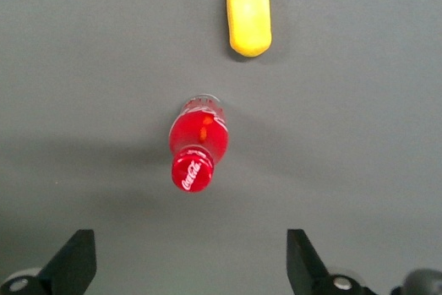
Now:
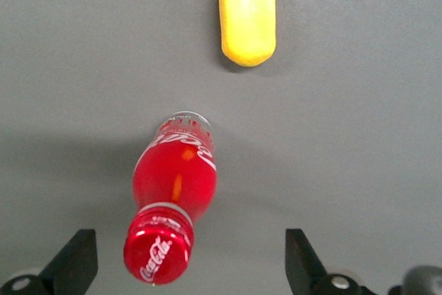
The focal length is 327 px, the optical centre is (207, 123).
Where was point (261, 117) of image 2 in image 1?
[263, 97]
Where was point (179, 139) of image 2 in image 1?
[201, 109]
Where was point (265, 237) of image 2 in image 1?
[269, 194]
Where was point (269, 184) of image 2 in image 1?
[270, 151]
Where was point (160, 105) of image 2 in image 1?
[183, 89]
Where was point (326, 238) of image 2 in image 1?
[319, 195]
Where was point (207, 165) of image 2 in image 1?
[221, 127]
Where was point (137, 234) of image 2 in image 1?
[180, 160]
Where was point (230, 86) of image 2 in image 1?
[237, 73]
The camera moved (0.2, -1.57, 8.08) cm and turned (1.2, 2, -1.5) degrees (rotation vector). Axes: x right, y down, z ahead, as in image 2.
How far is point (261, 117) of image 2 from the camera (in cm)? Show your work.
In image 1: (263, 97)
Lens distortion: small
With the camera's turn undone = (263, 97) rotated by (-1.2, -2, 1.5) degrees = (252, 105)
Parallax in y = 105 - 117 = -12 px
Pixels from centre = 105 - 123 = -18 px
Depth = (focal length * move down - pixels from centre * move ahead) / parallax = (327 * (-1.57) - (-18) * 8.08) / (-12) = (-513.39 - (-145.44)) / (-12) = -367.95 / (-12) = 30.7 cm
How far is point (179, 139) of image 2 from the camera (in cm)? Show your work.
In image 1: (201, 109)
Lens distortion: small
With the camera's turn undone = (201, 109) rotated by (-1.2, -2, 1.5) degrees = (190, 116)
Parallax in y = 116 - 139 = -23 px
Pixels from centre = 116 - 123 = -7 px
Depth = (focal length * move down - pixels from centre * move ahead) / parallax = (327 * (-1.57) - (-7) * 8.08) / (-23) = (-513.39 - (-56.56)) / (-23) = -456.83 / (-23) = 19.9 cm
